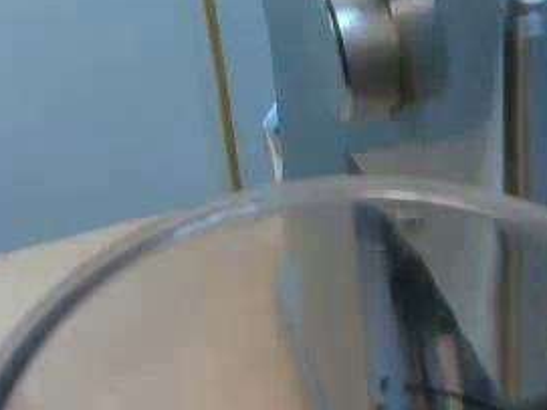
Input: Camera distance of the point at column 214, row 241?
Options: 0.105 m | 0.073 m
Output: 0.105 m
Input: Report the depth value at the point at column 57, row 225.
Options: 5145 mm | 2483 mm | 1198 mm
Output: 1198 mm
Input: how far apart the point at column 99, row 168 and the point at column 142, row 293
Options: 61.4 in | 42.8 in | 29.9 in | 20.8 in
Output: 42.8 in
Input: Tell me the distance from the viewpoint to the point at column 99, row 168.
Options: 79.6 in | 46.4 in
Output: 46.4 in
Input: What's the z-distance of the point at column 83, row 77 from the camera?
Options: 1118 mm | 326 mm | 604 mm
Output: 1118 mm
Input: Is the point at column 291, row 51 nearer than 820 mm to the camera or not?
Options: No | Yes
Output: Yes
